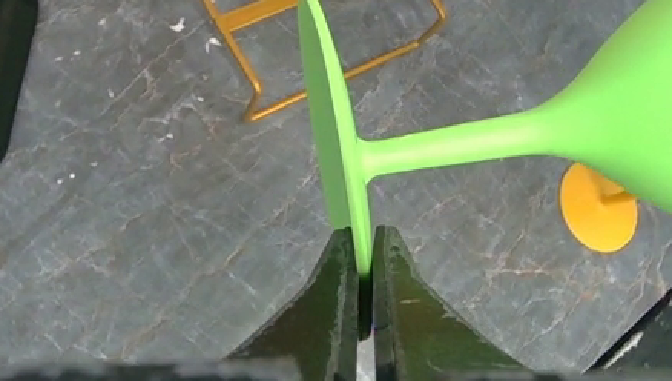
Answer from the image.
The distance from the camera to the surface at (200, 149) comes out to 16.7 in.
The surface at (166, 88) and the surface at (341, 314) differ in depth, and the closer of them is the surface at (341, 314).
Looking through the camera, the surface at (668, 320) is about 19.9 in away.
